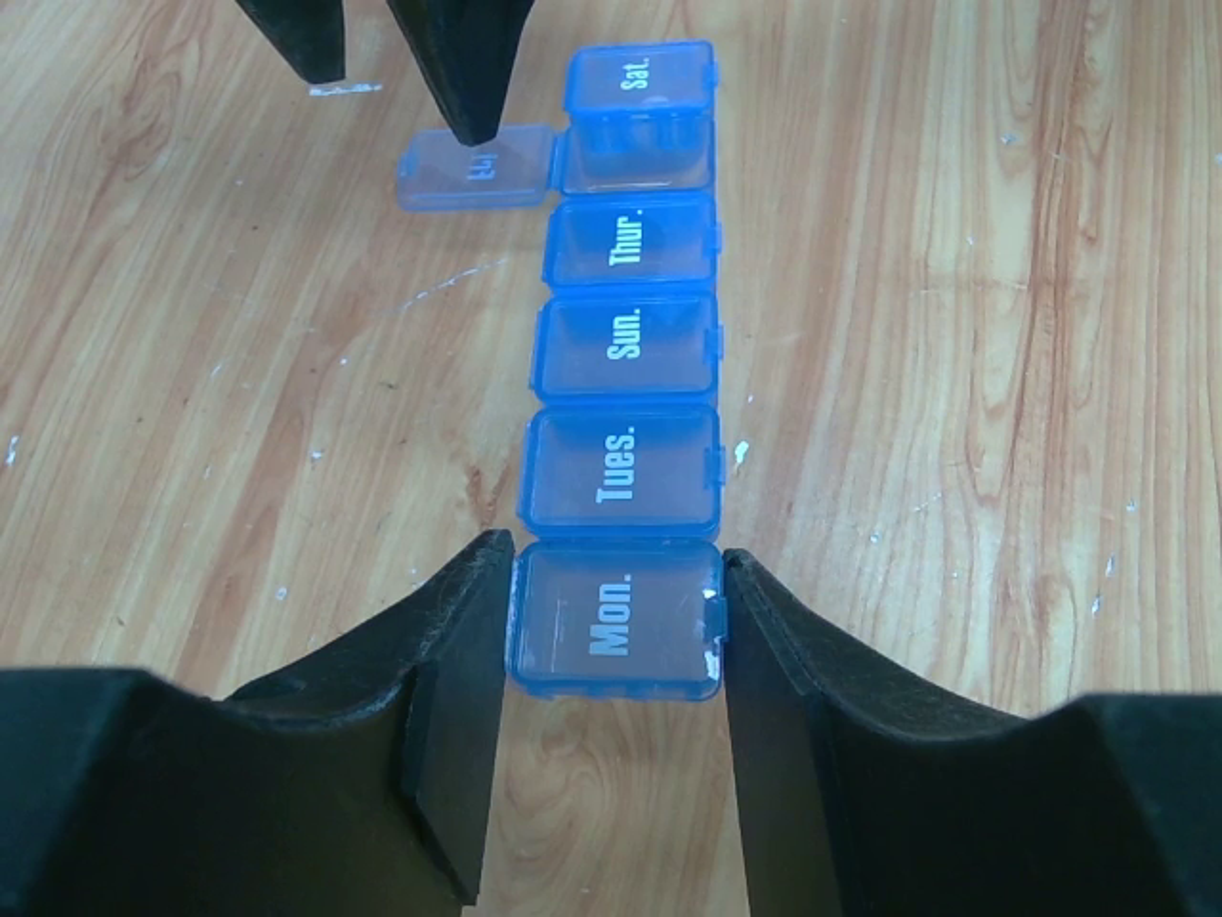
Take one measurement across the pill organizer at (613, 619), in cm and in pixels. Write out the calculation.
Actual span ≈ 2.7 cm
Edge pixels: (615, 541), (615, 696)
Apparent span = 696 - 541 = 155 px
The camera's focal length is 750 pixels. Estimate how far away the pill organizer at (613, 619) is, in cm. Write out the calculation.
Depth = focal length * actual span / apparent span = 750 * 2.7 / 155 = 13.1 cm
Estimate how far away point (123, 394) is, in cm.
22.5
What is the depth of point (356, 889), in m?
0.069
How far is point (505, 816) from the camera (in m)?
0.177
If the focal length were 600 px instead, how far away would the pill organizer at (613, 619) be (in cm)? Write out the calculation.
Depth = focal length * actual span / apparent span = 600 * 2.7 / 155 = 10.5 cm
